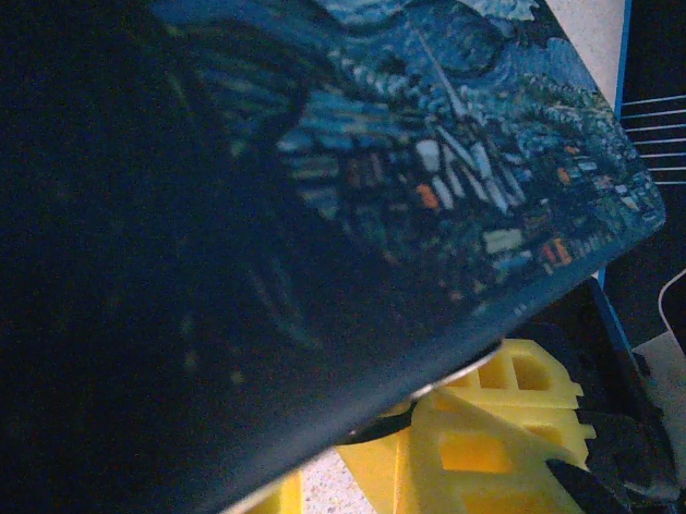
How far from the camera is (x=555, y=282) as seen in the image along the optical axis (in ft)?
0.215

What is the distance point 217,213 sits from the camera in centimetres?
4.7

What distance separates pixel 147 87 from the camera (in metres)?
0.046

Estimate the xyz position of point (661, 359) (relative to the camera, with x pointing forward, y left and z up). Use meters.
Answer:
(0.129, -0.098, -0.032)

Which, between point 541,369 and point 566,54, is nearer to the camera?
point 566,54

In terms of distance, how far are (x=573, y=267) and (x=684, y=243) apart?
0.629 meters

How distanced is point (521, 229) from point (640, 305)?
0.647 m

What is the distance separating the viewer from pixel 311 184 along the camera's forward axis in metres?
0.052

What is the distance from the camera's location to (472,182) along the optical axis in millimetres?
65

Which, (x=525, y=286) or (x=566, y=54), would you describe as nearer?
(x=525, y=286)

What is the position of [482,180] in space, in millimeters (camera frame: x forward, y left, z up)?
(66, -22, 12)

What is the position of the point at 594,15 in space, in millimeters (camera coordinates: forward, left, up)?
(448, -270, 258)

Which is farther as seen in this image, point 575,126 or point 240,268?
point 575,126

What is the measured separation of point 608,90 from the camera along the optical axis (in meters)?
0.507

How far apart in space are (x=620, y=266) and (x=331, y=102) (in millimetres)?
671

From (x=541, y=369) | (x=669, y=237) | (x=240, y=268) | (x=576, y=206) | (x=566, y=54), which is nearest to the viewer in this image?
(x=240, y=268)

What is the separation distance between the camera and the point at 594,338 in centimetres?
13.3

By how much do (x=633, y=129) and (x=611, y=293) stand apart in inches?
9.15

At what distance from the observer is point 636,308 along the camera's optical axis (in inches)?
23.01

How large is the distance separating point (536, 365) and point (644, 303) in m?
0.586

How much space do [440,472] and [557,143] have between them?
0.203 feet

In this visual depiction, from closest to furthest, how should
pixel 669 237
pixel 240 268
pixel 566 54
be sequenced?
pixel 240 268, pixel 566 54, pixel 669 237

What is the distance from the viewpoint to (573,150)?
3.20 inches
